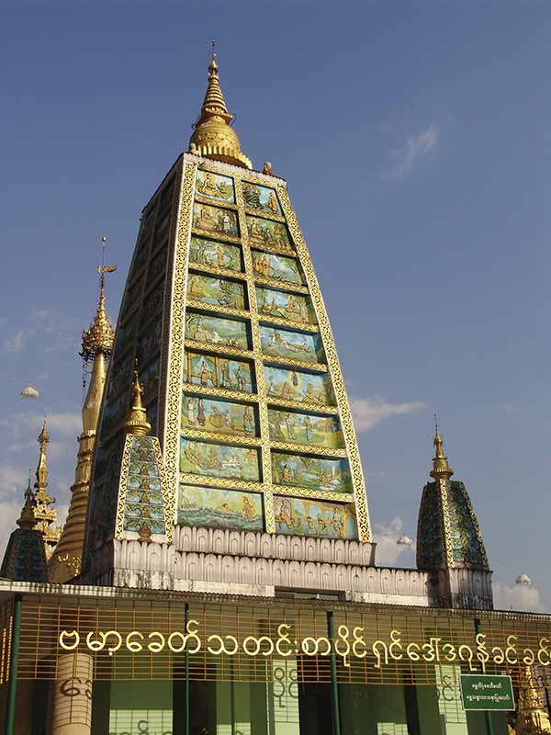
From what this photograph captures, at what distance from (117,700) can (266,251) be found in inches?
676

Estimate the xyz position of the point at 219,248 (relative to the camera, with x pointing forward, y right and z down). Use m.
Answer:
(33.09, -2.01, -4.31)

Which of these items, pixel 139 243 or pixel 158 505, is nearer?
pixel 158 505

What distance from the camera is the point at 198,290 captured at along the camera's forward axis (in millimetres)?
31688

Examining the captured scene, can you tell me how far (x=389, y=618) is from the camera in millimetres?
23719

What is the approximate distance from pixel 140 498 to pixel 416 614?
322 inches

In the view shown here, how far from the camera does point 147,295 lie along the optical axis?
33469mm

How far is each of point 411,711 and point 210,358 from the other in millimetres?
12605

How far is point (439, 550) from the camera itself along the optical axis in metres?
29.3

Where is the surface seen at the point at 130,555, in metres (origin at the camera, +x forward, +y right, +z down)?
(24.78, -3.93, 5.10)

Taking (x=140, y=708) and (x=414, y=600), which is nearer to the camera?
(x=140, y=708)

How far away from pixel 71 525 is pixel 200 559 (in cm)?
1829

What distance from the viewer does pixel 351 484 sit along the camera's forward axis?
1193 inches

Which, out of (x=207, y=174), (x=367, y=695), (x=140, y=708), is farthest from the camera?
(x=207, y=174)

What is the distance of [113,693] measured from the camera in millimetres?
23156

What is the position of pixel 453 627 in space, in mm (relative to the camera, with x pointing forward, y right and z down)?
(24562, 4780, 7003)

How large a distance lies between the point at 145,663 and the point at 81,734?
120 inches

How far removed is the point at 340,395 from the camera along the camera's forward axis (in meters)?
31.9

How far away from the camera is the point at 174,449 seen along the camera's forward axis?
27859mm

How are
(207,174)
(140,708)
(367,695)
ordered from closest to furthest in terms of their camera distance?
(140,708) < (367,695) < (207,174)

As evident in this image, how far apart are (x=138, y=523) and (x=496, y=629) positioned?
10217mm

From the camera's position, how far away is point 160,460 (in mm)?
26625
